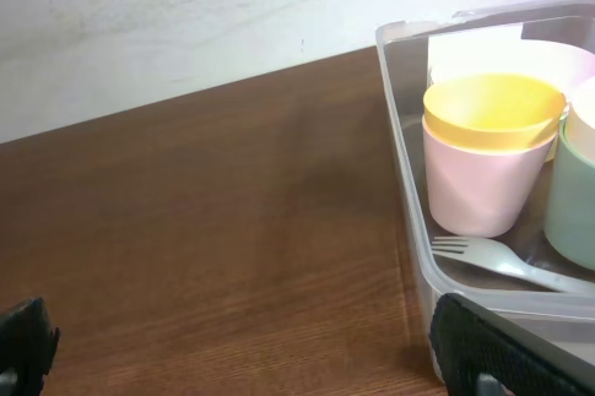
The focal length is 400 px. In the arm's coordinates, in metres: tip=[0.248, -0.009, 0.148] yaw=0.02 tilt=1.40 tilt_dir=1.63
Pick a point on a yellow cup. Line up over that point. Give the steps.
Yellow cup: at (492, 112)
Where the gripper would land: below the picture
Error right in the picture ≈ 0.154 m
Error up in the picture ≈ 0.185 m
Picture right, in the arm's axes = (cos(yaw), sin(yaw)) = (cos(0.02), sin(0.02)) = (1.000, 0.020)
Picture up, in the arm's axes = (-sin(yaw), cos(yaw)) = (-0.020, 1.000)
Move = error right × picture right + error up × picture up = 0.154 × (1.000, 0.020) + 0.185 × (-0.020, 1.000) = (0.150, 0.188) m
Goal = tip + move = (0.248, -0.009) + (0.150, 0.188) = (0.398, 0.179) m
Distance to move = √(0.150² + 0.188²) = 0.241 m
Lined up before the move (within 0.02 m)? 0.241 ≥ 0.02, so no
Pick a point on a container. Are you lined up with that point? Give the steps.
Container: at (584, 323)
Where the gripper would land: below the picture
Error right in the picture ≈ 0.114 m
Error up in the picture ≈ 0.030 m
Picture right, in the arm's axes = (cos(yaw), sin(yaw)) = (cos(0.02), sin(0.02)) = (1.000, 0.020)
Picture up, in the arm's axes = (-sin(yaw), cos(yaw)) = (-0.020, 1.000)
Move = error right × picture right + error up × picture up = 0.114 × (1.000, 0.020) + 0.030 × (-0.020, 1.000) = (0.113, 0.032) m
Goal = tip + move = (0.248, -0.009) + (0.113, 0.032) = (0.361, 0.023) m
Distance to move = √(0.113² + 0.032²) = 0.117 m
Lined up (within 0.02 m)? 0.117 ≥ 0.02, so no
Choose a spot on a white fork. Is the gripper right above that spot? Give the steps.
White fork: at (483, 253)
Where the gripper would land: below the picture
Error right in the picture ≈ 0.133 m
Error up in the picture ≈ 0.129 m
Picture right, in the arm's axes = (cos(yaw), sin(yaw)) = (cos(0.02), sin(0.02)) = (1.000, 0.020)
Picture up, in the arm's axes = (-sin(yaw), cos(yaw)) = (-0.020, 1.000)
Move = error right × picture right + error up × picture up = 0.133 × (1.000, 0.020) + 0.129 × (-0.020, 1.000) = (0.130, 0.132) m
Goal = tip + move = (0.248, -0.009) + (0.130, 0.132) = (0.378, 0.123) m
Distance to move = √(0.130² + 0.132²) = 0.185 m
Lined up (within 0.02 m)? 0.185 ≥ 0.02, so no
